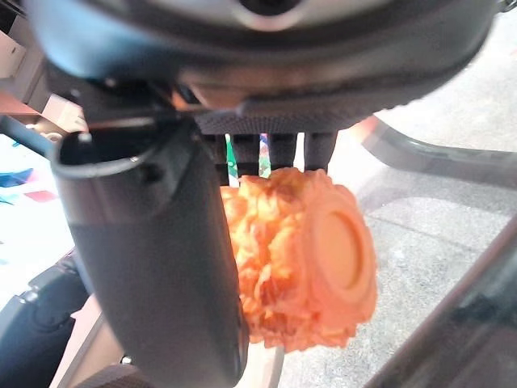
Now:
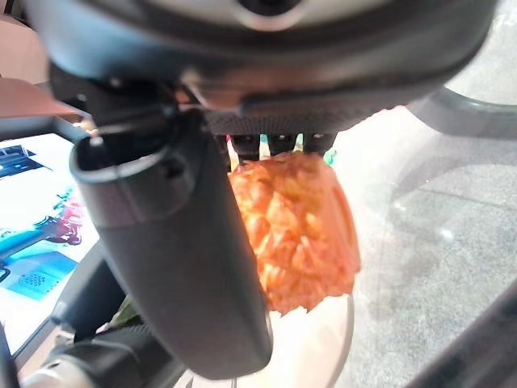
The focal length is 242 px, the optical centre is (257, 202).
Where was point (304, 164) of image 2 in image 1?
moved
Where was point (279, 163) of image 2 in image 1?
moved
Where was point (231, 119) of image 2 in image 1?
on the gripper
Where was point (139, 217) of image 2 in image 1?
on the gripper
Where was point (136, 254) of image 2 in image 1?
on the gripper
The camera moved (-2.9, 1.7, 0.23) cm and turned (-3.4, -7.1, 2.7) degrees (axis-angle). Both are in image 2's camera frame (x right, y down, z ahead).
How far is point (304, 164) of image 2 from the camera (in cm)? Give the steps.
Same point in image 1: it moved, so can't triangulate
Depth ≈ 10.9 cm
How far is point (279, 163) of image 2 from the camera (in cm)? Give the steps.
Same point in image 1: it moved, so can't triangulate
Depth ≈ 11.1 cm
